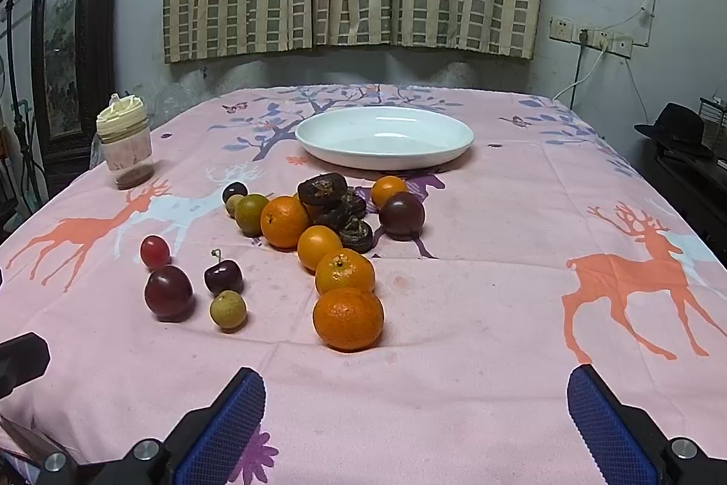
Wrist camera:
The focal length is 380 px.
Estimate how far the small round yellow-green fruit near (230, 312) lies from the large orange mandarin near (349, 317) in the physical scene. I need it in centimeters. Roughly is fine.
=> 9 cm.
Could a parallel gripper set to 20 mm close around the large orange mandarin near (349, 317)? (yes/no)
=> No.
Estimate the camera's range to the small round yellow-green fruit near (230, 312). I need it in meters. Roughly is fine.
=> 0.23 m.
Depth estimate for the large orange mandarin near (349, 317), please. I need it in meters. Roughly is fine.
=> 0.22 m.
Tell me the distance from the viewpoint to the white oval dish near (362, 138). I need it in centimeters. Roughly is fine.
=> 56 cm.
